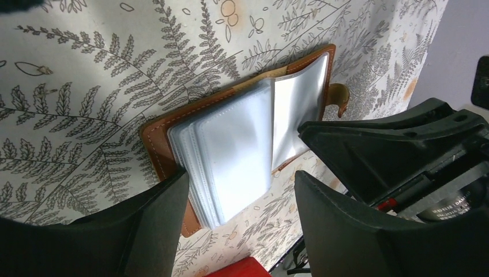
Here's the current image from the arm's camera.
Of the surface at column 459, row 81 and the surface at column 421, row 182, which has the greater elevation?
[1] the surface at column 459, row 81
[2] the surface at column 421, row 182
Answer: 2
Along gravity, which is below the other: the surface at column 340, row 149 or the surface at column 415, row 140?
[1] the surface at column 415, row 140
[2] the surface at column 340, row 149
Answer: 2
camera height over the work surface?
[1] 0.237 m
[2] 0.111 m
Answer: 2
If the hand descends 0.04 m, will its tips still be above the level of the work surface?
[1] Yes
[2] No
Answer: 2
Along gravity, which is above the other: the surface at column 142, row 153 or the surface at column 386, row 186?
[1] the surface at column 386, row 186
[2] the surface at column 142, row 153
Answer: 1
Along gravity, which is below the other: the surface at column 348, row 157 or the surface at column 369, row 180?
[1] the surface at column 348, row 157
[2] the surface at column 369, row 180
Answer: 1
